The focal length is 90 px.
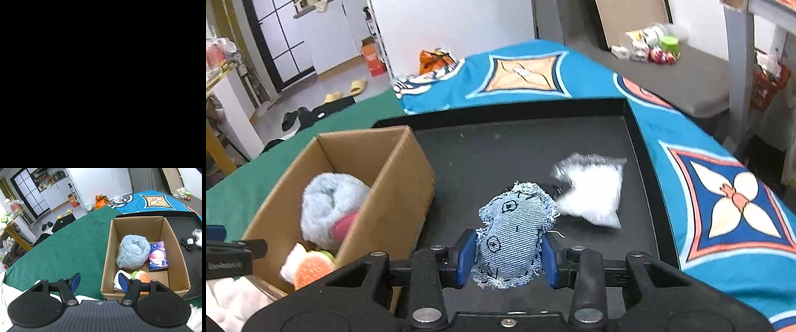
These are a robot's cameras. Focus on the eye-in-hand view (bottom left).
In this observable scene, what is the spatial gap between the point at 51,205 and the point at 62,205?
0.319 metres

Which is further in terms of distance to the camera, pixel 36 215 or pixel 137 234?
pixel 36 215

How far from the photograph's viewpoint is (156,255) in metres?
0.201

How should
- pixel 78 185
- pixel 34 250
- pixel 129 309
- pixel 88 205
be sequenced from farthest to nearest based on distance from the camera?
pixel 88 205 → pixel 78 185 → pixel 34 250 → pixel 129 309

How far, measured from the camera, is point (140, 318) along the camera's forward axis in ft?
0.136

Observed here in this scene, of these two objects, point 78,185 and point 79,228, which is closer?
point 79,228

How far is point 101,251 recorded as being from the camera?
1.074ft

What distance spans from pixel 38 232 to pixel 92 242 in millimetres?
2042

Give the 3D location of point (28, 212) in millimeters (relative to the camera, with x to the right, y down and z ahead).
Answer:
(-2280, -1253, 2153)

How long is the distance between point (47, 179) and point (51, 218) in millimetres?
1211

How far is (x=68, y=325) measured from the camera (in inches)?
1.45

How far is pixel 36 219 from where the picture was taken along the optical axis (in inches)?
96.82

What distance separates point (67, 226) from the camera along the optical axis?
0.505 m

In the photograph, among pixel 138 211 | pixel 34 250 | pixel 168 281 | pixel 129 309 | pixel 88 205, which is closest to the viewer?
pixel 129 309

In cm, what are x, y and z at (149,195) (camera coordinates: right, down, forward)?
(32.2, -36.4, 45.7)

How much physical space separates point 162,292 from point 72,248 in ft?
1.208

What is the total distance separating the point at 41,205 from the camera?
2268mm

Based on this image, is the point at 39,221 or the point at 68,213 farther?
the point at 39,221

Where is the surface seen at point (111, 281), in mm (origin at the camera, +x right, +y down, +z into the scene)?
(25, 60, 185)

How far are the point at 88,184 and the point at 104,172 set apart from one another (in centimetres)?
31.6

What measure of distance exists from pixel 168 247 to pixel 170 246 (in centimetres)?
1.7

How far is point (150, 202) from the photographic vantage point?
0.410 meters

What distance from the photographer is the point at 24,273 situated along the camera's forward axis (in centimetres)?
39.9
